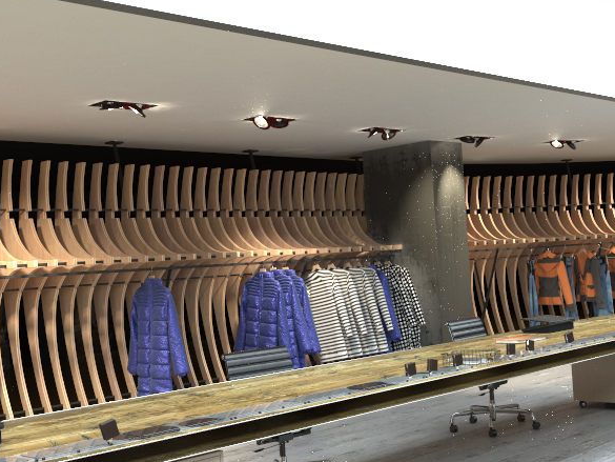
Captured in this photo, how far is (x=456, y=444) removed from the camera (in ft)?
21.9

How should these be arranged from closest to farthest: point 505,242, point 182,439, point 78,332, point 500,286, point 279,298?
point 182,439 < point 279,298 < point 505,242 < point 500,286 < point 78,332

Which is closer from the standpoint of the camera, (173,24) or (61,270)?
(173,24)

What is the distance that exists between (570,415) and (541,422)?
14.6 inches

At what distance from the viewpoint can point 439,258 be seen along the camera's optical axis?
11.1 m

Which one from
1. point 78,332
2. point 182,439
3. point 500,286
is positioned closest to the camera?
point 182,439

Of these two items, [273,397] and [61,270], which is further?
[61,270]

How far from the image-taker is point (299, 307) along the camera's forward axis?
32.4 feet

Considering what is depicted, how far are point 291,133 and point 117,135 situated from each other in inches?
69.9

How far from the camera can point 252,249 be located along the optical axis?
1034cm

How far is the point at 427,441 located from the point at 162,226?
4245mm

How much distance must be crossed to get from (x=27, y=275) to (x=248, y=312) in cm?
261

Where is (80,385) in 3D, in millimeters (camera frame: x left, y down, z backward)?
(2149, 1474, -9104)

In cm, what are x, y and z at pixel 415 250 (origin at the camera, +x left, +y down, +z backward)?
(-132, 24, -1130)

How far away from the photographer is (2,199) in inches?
352

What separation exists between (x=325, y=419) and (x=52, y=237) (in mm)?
5518

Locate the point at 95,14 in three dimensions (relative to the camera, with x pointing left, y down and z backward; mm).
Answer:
(1132, -1162, -5157)

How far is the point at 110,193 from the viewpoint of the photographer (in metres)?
9.65

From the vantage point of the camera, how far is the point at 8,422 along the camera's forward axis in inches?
167

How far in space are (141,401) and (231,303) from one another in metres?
6.00

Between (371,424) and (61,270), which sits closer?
(371,424)

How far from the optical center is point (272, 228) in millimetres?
10931

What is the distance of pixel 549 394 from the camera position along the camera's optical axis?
28.4 ft
